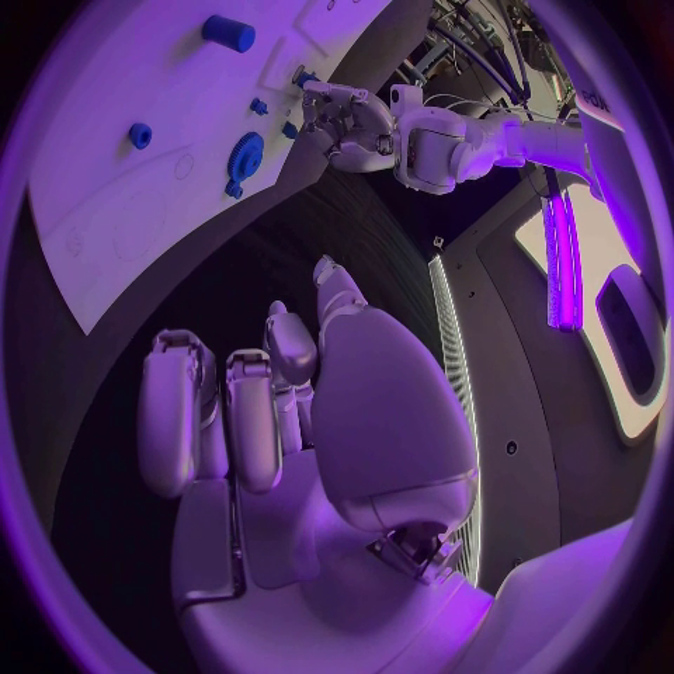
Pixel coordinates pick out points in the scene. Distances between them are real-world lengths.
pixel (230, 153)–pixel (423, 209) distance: 281 cm
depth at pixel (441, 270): 229 cm
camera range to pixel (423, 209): 226 cm
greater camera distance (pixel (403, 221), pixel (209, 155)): pixel (403, 221)
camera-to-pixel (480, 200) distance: 210 cm
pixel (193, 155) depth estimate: 12 cm
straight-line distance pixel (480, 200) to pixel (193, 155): 350 cm
